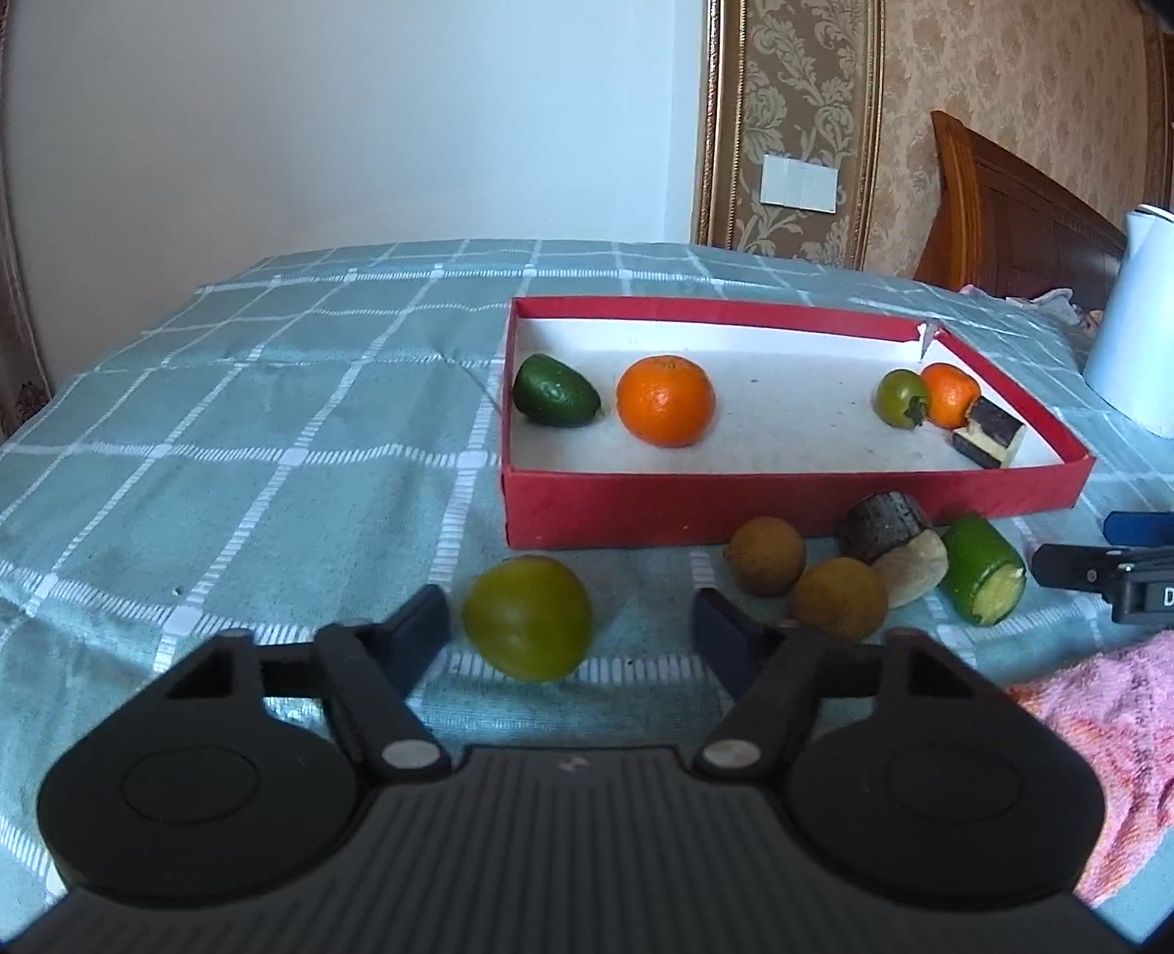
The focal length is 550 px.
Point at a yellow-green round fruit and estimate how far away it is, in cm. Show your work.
Pixel: (529, 618)
Endpoints: (485, 572), (578, 665)
Apparent size = √((578 - 485)² + (665 - 572)²) = 132 px
Actual size ≈ 3.5 cm
Depth = focal length × actual size / apparent size = 550 × 3.5 / 132 = 14.6 cm
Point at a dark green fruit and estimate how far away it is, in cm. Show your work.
Pixel: (556, 392)
Endpoints: (517, 374), (593, 420)
Apparent size = √((593 - 517)² + (420 - 374)²) = 89 px
Actual size ≈ 4.1 cm
Depth = focal length × actual size / apparent size = 550 × 4.1 / 89 = 25.3 cm
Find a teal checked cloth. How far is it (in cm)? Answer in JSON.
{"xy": [257, 456], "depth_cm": 23.5}
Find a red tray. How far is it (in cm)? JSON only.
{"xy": [793, 507], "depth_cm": 18.3}
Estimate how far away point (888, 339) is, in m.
0.35
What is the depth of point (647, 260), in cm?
57.0
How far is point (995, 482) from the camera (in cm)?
18.7
